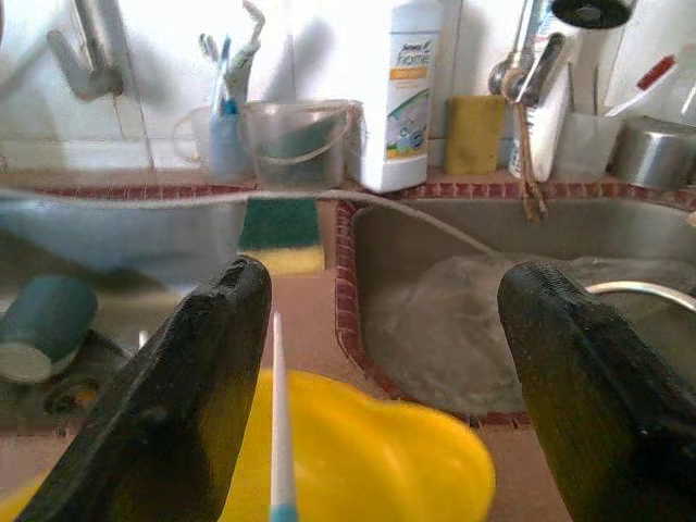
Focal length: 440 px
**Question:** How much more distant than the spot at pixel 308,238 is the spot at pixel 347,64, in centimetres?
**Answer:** 16.7cm

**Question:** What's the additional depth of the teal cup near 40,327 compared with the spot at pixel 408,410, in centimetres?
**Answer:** 27.9cm

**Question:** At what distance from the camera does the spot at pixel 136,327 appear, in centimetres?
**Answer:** 52.3cm

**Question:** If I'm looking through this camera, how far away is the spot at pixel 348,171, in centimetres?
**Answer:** 51.3cm

